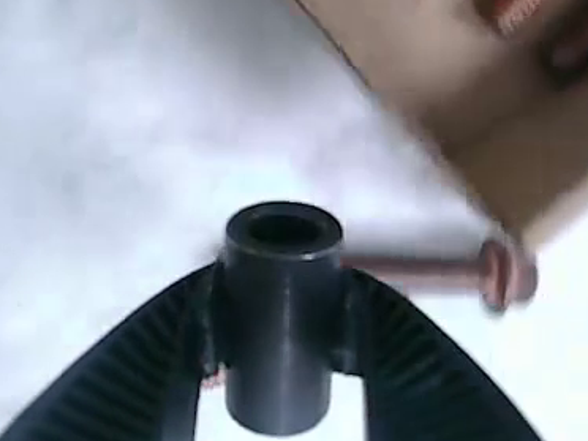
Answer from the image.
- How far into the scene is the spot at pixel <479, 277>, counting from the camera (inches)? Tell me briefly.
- Roughly 6.8 inches.
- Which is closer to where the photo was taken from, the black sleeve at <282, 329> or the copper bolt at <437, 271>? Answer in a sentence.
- The black sleeve is closer to the camera.
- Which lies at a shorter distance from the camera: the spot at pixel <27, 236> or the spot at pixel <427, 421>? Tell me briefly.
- The spot at pixel <427, 421>, it seems.
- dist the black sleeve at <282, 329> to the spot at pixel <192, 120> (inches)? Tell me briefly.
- Straight line: 2.4 inches.
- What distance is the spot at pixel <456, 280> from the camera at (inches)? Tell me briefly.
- Estimated at 6.8 inches.
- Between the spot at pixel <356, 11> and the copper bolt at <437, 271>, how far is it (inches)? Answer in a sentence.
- That's roughly 2.5 inches.
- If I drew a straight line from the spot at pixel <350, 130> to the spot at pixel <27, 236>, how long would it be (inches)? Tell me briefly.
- Around 3.0 inches, point to point.
